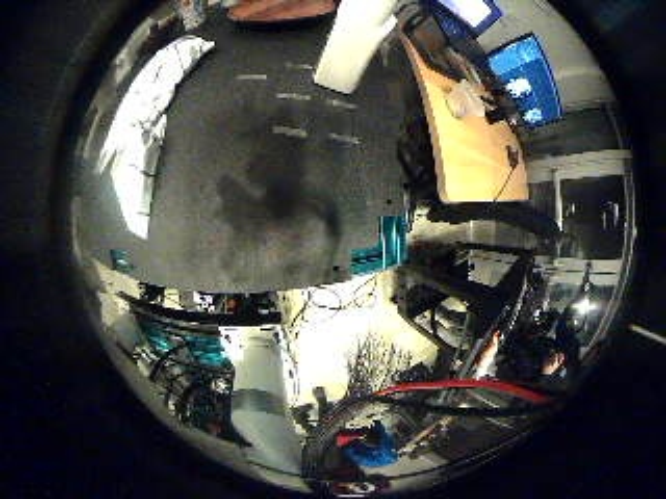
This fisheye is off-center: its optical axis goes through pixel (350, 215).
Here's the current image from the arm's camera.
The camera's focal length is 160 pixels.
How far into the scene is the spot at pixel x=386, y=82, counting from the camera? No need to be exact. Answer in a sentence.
The z-distance from the camera to the spot at pixel x=386, y=82 is 25cm.
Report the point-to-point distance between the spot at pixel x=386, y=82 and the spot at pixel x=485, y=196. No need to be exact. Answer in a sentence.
Taking depth into account, the spot at pixel x=386, y=82 and the spot at pixel x=485, y=196 are 44cm apart.
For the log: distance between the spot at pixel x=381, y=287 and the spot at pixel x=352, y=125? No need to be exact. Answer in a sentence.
The straight-line distance between the spot at pixel x=381, y=287 and the spot at pixel x=352, y=125 is 120cm.
